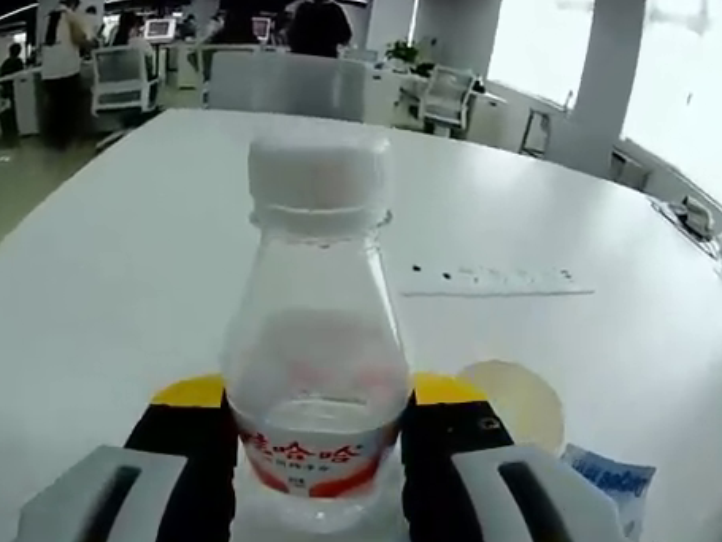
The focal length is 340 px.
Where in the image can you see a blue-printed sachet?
(608, 469)

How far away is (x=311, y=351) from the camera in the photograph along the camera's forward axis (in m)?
0.069

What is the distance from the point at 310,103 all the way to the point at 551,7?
3.488m

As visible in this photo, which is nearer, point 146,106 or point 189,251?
point 189,251

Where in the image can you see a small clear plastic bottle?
(314, 343)

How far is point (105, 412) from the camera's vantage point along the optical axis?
153 mm

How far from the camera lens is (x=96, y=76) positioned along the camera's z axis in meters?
1.628

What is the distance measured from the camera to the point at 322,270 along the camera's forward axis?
6.5 cm

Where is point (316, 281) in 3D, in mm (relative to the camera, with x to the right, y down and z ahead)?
(-9, 2, 66)

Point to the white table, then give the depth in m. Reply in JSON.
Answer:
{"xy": [151, 279], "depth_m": 0.252}

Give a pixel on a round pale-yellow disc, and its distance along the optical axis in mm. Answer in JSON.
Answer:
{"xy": [513, 398], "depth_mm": 148}

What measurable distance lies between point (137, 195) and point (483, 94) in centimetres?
318.8

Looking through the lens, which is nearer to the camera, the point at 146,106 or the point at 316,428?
the point at 316,428

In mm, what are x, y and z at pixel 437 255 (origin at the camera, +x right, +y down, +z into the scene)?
(85, -15, 368)

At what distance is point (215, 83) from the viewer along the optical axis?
27.81 inches

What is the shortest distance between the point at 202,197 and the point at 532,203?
56.2cm

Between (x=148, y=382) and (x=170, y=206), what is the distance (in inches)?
9.29

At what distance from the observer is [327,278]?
66 mm

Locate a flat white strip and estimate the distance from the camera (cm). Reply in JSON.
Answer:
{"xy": [489, 278], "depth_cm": 35.4}

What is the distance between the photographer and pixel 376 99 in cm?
272.2

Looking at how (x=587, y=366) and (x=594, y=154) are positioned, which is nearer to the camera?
(x=587, y=366)

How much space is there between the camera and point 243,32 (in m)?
2.022
